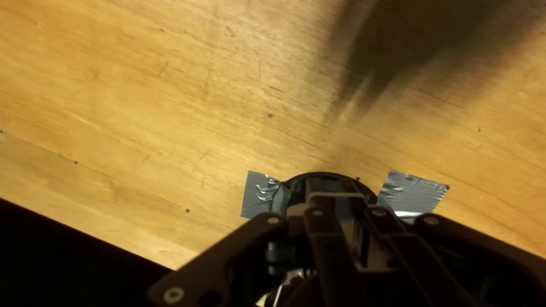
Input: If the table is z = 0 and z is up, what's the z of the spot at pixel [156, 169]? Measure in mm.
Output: 0
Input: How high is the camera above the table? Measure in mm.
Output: 206
